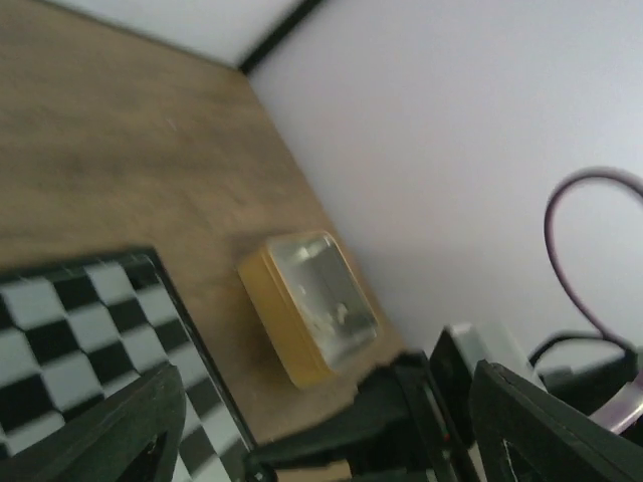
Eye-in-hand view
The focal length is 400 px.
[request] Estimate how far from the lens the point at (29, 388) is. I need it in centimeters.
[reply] 25.9 cm
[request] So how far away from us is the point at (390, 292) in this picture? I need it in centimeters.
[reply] 83.7 cm
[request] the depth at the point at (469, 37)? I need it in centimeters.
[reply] 69.8 cm
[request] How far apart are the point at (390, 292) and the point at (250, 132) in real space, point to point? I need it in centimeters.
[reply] 43.0 cm
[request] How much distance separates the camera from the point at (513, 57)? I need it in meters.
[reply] 0.674 m
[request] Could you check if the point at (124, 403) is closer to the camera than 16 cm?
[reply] yes
